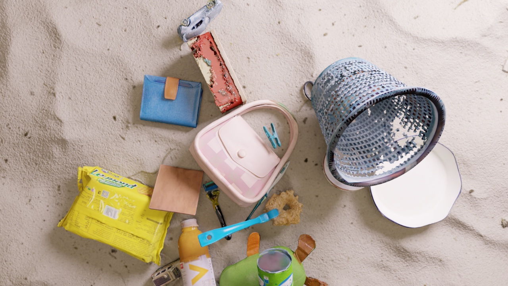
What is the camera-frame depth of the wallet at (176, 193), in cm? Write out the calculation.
Opposite edges: (154, 186), (199, 193)
Actual span parallel to the image plane ≈ 10.1 cm
Span in pixels = √((199 - 154)² + (193 - 186)²) = 46 px
Focal length ≈ 360 px
Depth = focal length × actual span / span in pixels = 360 × 10.1 / 46 = 79.0 cm
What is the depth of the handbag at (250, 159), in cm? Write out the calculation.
Opposite edges: (214, 182), (287, 109)
Actual span parallel to the image plane ≈ 23.2 cm
Span in pixels = √((287 - 214)² + (182 - 109)²) = 103 px
Depth = focal length × actual span / span in pixels = 360 × 23.2 / 103 = 81.1 cm
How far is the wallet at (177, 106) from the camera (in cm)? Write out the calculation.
Opposite edges: (141, 97), (200, 105)
Actual span parallel to the image plane ≈ 13.4 cm
Span in pixels = √((200 - 141)² + (105 - 97)²) = 60 px
Depth = focal length × actual span / span in pixels = 360 × 13.4 / 60 = 80.4 cm
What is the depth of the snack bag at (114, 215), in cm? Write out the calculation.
Opposite edges: (58, 222), (160, 262)
Actual span parallel to the image plane ≈ 24.4 cm
Span in pixels = √((160 - 58)² + (262 - 222)²) = 110 px
Depth = focal length × actual span / span in pixels = 360 × 24.4 / 110 = 79.9 cm
